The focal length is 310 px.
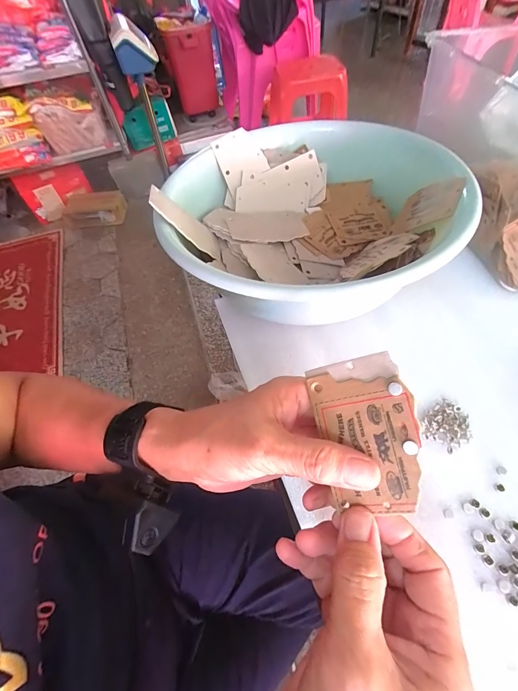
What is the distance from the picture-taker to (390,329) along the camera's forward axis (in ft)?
0.99

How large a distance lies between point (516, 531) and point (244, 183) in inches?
16.50

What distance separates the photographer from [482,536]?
0.22 meters

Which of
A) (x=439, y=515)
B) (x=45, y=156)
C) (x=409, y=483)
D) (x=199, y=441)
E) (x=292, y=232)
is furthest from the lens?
(x=45, y=156)

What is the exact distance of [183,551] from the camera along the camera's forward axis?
35.7 centimetres

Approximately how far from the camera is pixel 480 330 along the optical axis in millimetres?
306

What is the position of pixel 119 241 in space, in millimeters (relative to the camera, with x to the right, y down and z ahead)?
(-757, -565, 1677)

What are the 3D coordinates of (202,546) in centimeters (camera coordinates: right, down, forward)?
(-6.6, 23.5, 36.0)

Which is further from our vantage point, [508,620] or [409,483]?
[508,620]

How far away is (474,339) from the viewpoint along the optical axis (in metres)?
0.30

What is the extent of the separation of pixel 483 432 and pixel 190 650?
1.204 ft

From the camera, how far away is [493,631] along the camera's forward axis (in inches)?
7.57

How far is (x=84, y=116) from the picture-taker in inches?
59.04

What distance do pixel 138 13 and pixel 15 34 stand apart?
0.68 m

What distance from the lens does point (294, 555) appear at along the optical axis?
177mm

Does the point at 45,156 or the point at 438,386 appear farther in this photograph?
the point at 45,156

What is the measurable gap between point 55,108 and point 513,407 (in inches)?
81.01

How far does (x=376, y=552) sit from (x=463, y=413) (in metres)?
0.17

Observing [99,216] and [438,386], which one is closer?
[438,386]

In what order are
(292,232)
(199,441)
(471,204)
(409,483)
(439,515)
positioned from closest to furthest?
(409,483) → (199,441) → (439,515) → (471,204) → (292,232)

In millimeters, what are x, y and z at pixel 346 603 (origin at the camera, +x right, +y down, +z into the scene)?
(39, 115, 137)

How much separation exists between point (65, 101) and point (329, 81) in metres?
1.27

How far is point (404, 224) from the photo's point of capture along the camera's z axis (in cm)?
33.0
